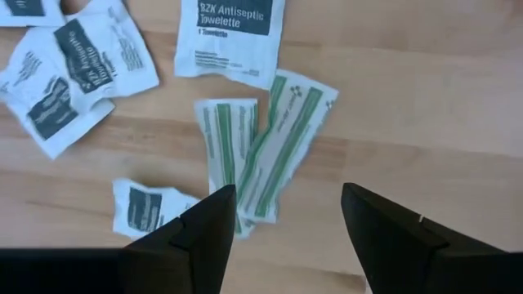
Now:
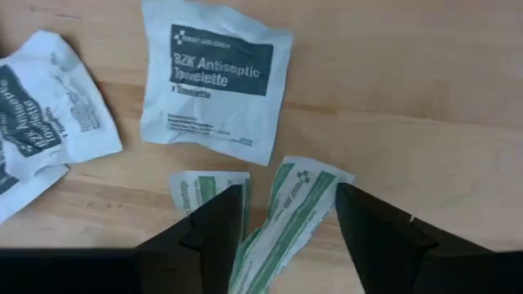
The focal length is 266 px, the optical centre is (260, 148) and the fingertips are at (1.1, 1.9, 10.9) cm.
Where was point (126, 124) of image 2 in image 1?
[162, 64]
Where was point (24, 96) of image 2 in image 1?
[86, 44]
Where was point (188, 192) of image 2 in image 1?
[209, 117]
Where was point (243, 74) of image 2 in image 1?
[251, 17]
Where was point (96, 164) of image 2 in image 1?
[136, 100]
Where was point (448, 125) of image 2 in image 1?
[406, 53]
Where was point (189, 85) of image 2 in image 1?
[211, 27]
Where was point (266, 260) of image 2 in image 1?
[273, 168]
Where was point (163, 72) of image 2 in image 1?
[192, 18]
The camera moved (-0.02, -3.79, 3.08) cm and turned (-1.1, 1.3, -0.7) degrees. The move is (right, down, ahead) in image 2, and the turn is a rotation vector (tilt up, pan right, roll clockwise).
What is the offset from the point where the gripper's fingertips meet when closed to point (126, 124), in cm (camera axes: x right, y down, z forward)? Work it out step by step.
In image 1: (162, 64)
Lens distortion: small
Without the rotation = (162, 64) rotated by (1.1, -1.3, 0.7) degrees = (156, 56)
Parallax in y = 56 − 124 = -68 px
Pixels from centre = 56 − 148 = -92 px
Depth = (focal length × move down − pixels from centre × move ahead) ÷ parallax = (266 × (-3.79) − (-92) × 3.08) ÷ (-68) = (-1008.14 − (-283.36)) ÷ (-68) = -724.78 ÷ (-68) = 10.7 cm
Right of the camera = (x − centre x) × depth ÷ focal length = (126 − 260) × 10.7 ÷ 266 = -5.4 cm
Down from the camera = (y − centre y) × depth ÷ focal length = (124 − 148) × 10.7 ÷ 266 = -1.0 cm
From the fingertips = (right, down, depth) − fingertips = (-5.4, -1.0, 10.7) − (1.1, 1.9, 10.9) = (-6.5, -2.9, -0.2) cm
Between the fingers? no
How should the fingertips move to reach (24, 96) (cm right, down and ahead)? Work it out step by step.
In image 1: (86, 44)
Lens distortion: small
Without the rotation = (86, 44) rotated by (1.1, -1.3, 0.7) degrees = (77, 34)
Parallax in y = 34 − 96 = -62 px
Pixels from centre = 34 − 148 = -114 px
Depth = (focal length × move down − pixels from centre × move ahead) ÷ parallax = (266 × (-3.79) − (-114) × 3.08) ÷ (-62) = (-1008.14 − (-351.12)) ÷ (-62) = -657.02 ÷ (-62) = 10.6 cm
Right of the camera ≈ -9.6 cm
Down from the camera ≈ -2.1 cm
From the fingertips = (right, down, depth) − fingertips = (-9.6, -2.1, 10.6) − (1.1, 1.9, 10.9) = (-10.7, -4.0, -0.3) cm
Between the fingers? no
